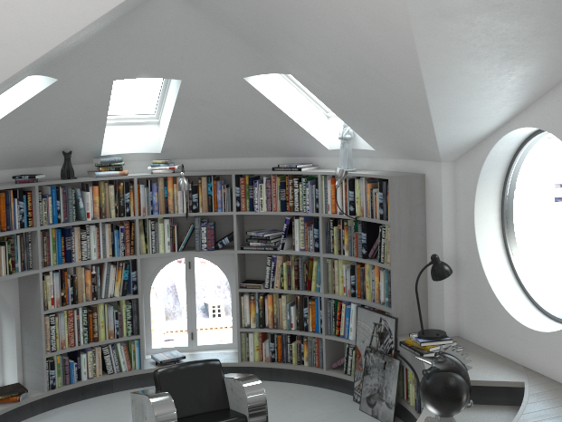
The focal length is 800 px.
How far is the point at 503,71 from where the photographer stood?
4.91 meters

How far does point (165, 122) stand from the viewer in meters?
7.72

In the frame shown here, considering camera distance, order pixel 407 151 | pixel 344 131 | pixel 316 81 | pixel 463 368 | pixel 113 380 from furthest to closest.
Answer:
pixel 113 380
pixel 344 131
pixel 407 151
pixel 316 81
pixel 463 368

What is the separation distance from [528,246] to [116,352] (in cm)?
1755

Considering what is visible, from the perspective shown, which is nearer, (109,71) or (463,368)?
(463,368)

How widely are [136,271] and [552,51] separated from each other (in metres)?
4.67

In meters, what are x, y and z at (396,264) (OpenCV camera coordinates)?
(0.98, 0.46, 6.82)

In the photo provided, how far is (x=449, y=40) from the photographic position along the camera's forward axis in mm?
4349

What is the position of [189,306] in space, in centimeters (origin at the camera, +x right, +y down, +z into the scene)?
(-94, 98, 847)

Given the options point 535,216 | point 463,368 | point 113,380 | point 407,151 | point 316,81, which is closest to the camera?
point 463,368

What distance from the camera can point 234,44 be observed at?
250 inches

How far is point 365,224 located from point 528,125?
6.59 ft

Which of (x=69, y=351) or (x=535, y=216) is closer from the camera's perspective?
(x=69, y=351)

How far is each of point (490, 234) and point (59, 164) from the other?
406 centimetres

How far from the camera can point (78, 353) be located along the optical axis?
7.72 m

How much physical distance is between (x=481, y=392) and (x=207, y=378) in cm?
207

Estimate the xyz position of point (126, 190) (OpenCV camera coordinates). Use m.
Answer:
(-1.47, -0.20, 7.77)

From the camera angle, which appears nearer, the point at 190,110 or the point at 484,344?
the point at 484,344

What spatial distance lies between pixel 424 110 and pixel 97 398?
4329 mm

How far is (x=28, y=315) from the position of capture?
7.53m

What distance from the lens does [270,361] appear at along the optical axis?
26.4 ft

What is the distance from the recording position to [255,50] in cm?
627

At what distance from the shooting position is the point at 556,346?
5.55 metres
